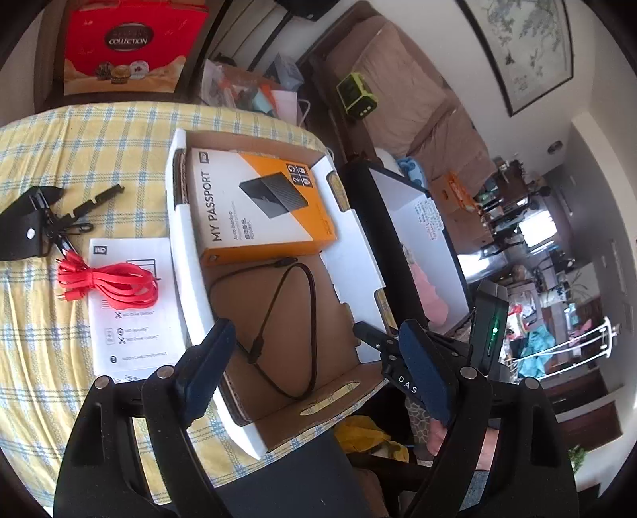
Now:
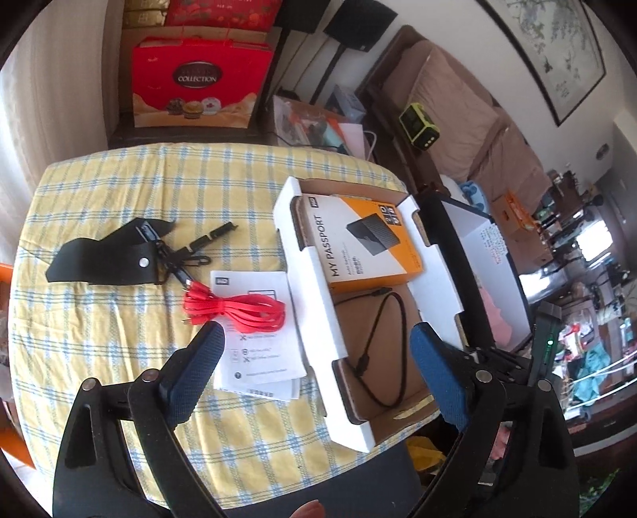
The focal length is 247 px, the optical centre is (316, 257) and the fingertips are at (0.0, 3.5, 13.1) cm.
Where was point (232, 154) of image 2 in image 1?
[135, 113]
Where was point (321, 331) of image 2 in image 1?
[192, 306]
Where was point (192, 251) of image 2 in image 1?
[75, 218]
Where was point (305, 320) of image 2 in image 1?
[182, 293]
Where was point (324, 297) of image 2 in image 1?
[192, 264]
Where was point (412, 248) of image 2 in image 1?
[324, 212]
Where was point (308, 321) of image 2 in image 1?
[183, 295]
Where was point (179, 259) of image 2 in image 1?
[61, 227]
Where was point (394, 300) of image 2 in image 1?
[301, 272]
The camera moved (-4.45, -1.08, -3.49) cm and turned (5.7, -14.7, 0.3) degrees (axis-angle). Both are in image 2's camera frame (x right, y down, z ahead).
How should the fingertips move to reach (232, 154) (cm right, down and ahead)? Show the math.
In image 1: (135, 113)
Lens distortion: too large to triangulate
Estimated depth ~ 28.9 cm
Right of the camera ~ -10.9 cm
Down from the camera ~ -13.3 cm
Offset = (right, down, depth) - fingertips = (-10.9, -13.3, 28.9) - (0.0, 3.5, 13.1) = (-10.9, -16.8, 15.8) cm
Between the fingers? no
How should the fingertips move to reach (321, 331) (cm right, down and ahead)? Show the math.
In image 1: (192, 306)
Lens distortion: too large to triangulate
Estimated depth ~ 18.3 cm
Right of the camera ~ 0.4 cm
Down from the camera ~ 5.7 cm
Offset = (right, down, depth) - fingertips = (0.4, 5.7, 18.3) - (0.0, 3.5, 13.1) = (0.4, 2.2, 5.2) cm
Between the fingers? no
